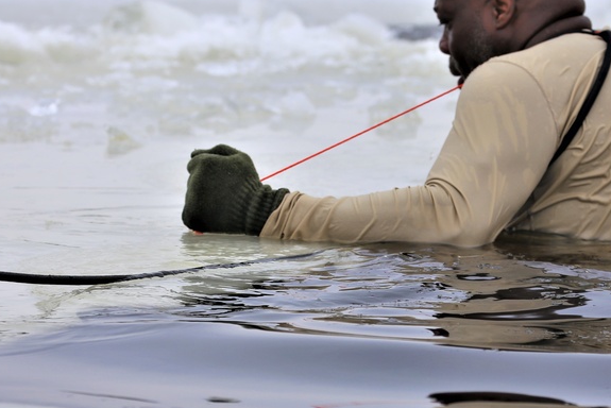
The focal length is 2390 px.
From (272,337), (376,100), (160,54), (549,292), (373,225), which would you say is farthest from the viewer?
(160,54)

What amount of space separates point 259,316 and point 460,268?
3.70 feet

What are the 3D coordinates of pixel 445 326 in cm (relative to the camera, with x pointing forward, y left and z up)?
(491, -29, -25)

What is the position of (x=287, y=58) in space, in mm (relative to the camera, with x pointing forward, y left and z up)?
(22495, 170, 1367)

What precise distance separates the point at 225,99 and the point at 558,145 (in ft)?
27.6

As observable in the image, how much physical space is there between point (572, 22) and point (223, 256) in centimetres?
121

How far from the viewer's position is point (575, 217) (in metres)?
6.75

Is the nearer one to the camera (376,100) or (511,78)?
(511,78)

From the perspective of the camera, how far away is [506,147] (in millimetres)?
6203

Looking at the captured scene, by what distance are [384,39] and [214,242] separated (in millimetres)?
20433

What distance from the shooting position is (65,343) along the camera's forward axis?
184 inches

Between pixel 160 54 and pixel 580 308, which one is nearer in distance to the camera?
pixel 580 308

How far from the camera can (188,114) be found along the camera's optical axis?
45.7 feet

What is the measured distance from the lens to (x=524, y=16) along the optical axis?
6.77 meters

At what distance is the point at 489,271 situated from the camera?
6.08m

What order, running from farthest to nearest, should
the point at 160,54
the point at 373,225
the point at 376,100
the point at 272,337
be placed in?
1. the point at 160,54
2. the point at 376,100
3. the point at 373,225
4. the point at 272,337

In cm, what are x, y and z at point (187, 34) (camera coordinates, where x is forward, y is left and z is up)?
(2521, 124, 179)

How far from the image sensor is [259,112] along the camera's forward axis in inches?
559

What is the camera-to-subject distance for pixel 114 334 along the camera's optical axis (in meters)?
4.81

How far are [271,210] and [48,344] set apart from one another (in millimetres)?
2305

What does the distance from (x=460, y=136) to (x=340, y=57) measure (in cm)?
1684

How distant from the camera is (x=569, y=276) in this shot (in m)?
5.93
